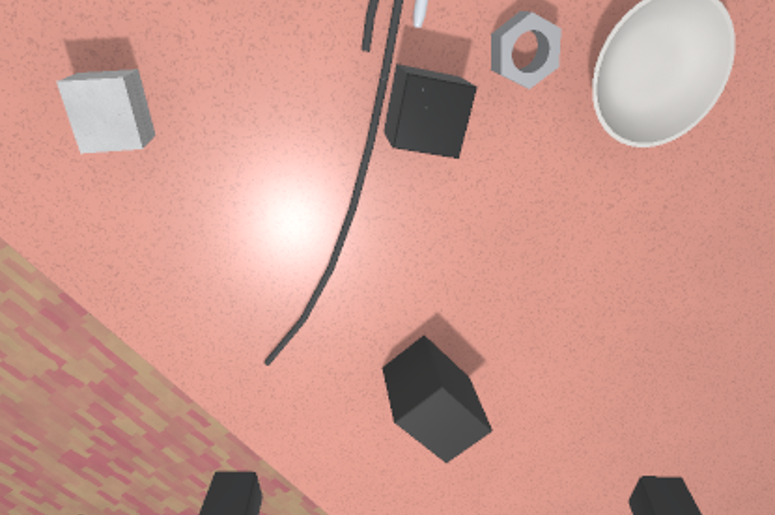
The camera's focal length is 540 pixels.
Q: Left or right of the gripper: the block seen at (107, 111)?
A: Left
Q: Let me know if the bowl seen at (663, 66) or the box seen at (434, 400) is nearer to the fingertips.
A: The box
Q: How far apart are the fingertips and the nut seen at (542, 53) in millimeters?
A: 326 mm
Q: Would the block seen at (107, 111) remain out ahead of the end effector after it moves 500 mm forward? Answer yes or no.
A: No
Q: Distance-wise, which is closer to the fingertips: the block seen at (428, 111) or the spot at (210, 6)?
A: The block seen at (428, 111)
